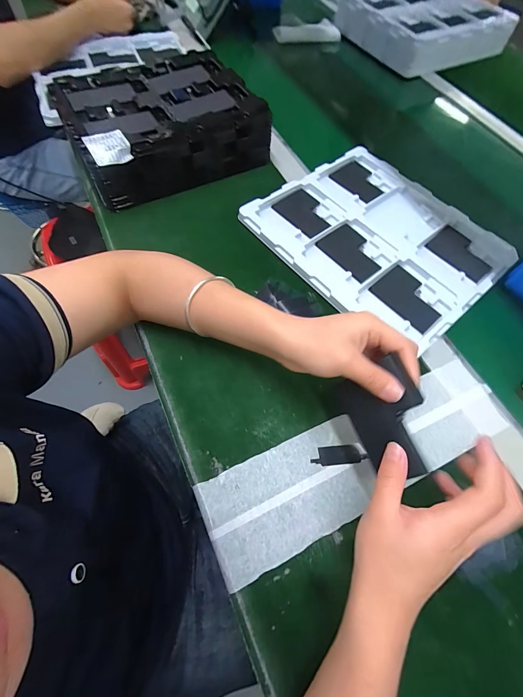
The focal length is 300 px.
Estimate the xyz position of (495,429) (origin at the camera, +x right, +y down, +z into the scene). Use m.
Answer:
(0.258, 0.090, 0.327)

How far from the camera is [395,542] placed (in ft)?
0.64

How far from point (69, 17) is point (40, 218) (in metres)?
0.57

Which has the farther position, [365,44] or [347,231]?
[365,44]

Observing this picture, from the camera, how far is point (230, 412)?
32.0 cm

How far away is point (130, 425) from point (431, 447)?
0.46 meters

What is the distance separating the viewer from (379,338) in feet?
0.77

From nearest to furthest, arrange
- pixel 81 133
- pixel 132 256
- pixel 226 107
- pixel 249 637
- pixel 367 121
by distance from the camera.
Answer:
pixel 249 637 → pixel 132 256 → pixel 81 133 → pixel 226 107 → pixel 367 121

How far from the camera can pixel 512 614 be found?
25.8 cm

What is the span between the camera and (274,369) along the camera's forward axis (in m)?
0.34

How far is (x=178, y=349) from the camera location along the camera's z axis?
35.0 centimetres

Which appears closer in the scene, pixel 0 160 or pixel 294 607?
pixel 294 607

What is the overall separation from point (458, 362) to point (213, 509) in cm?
32.8

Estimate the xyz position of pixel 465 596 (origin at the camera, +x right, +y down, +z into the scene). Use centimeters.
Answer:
(18.2, 22.1, 26.3)

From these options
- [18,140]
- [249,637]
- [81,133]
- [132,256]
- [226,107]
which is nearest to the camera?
[249,637]

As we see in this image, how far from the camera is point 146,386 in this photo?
3.570ft

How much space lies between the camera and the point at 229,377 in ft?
1.09

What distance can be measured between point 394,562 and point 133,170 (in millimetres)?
532

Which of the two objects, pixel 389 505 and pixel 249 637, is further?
pixel 249 637

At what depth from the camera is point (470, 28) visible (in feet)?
2.09

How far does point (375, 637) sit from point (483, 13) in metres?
1.27

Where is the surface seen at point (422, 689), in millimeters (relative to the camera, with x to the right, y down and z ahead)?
(127, 270, 234)

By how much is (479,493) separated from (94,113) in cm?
62.5
